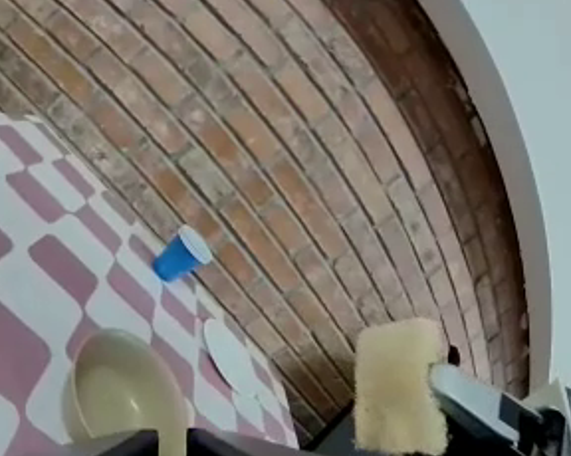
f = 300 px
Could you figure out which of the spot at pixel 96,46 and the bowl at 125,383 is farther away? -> That would be the spot at pixel 96,46.
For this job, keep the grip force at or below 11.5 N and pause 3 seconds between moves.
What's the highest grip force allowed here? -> 11.5 N
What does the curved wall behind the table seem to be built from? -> It seems to be made of bricks.
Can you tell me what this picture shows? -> A tilted view of a checkered table with a bowl, a blue cup and a white plate on it, a pale yellow spongy block near the gripper, and a curved brick wall behind.
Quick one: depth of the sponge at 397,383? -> 7.6 inches.
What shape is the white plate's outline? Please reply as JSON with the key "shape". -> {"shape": "round"}
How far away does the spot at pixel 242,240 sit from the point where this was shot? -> Estimated at 24.4 inches.
